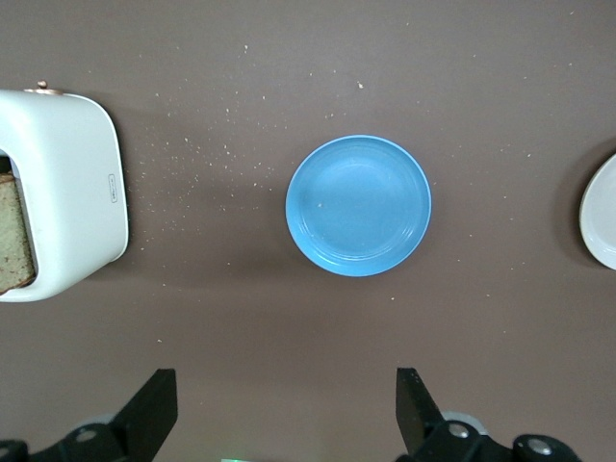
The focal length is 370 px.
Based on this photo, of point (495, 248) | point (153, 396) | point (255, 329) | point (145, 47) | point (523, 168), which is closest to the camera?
point (153, 396)

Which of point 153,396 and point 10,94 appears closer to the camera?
point 153,396

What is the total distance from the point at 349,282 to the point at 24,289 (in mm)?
406

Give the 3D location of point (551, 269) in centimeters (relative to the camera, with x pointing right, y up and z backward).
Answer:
(36.2, -5.1, -55.6)

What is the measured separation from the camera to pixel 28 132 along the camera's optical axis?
357 millimetres

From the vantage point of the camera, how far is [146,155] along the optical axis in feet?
1.69

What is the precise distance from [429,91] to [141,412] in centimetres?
48.9

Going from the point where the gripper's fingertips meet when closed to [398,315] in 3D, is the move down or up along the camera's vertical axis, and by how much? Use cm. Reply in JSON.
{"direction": "down", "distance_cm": 6.3}

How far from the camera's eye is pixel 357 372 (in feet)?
2.02

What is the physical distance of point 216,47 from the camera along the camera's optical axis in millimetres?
475

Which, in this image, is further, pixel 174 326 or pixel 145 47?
pixel 174 326

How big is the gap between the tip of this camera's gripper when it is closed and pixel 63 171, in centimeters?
36.2

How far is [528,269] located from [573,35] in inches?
12.49

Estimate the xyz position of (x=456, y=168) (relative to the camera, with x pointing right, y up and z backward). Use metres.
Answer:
(0.201, 0.092, -0.515)

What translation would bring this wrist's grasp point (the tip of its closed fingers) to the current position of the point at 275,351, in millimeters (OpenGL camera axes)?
(-48, -127, -442)

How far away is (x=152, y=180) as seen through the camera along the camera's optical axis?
52.6 cm

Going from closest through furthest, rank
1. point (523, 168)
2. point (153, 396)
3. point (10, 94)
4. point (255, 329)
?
point (153, 396) → point (10, 94) → point (523, 168) → point (255, 329)

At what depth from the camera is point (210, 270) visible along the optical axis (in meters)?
0.57

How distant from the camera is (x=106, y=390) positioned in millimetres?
634

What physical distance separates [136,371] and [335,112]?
52.5 cm

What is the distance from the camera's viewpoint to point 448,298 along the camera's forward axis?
574 mm

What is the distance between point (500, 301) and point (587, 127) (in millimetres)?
271

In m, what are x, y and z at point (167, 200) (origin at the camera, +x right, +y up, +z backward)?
(-0.206, 0.050, -0.535)

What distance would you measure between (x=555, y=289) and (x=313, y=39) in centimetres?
50.6

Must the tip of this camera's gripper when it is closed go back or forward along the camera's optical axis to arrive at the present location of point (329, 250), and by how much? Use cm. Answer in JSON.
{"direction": "forward", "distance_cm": 38.0}

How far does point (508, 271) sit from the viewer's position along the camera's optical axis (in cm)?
55.9

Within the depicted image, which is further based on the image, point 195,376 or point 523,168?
point 195,376
